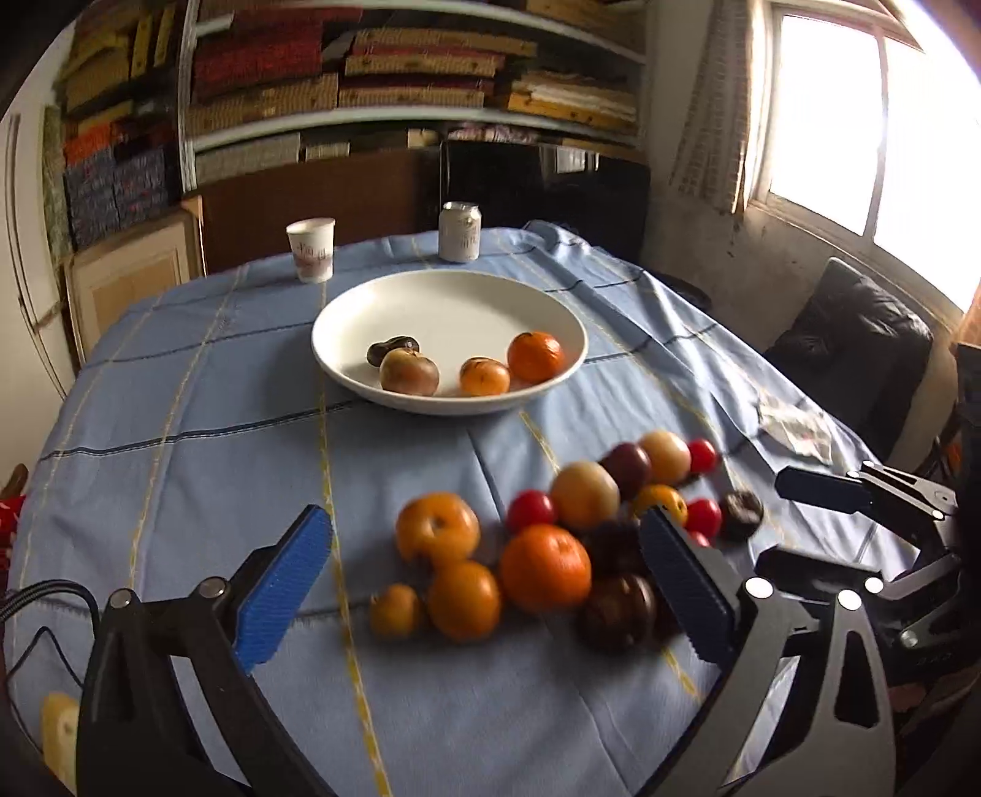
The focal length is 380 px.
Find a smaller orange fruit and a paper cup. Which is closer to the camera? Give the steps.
Smaller orange fruit: at (484, 376), depth ≈ 27.5 cm
Paper cup: at (311, 249), depth ≈ 45.6 cm
Depths: 27.5 < 45.6
Closer to the camera: smaller orange fruit
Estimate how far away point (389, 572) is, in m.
0.192
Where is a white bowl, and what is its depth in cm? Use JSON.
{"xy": [447, 295], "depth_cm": 43.7}
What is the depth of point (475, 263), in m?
0.572
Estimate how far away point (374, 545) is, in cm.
20.4
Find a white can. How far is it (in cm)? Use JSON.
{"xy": [460, 232], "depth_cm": 53.2}
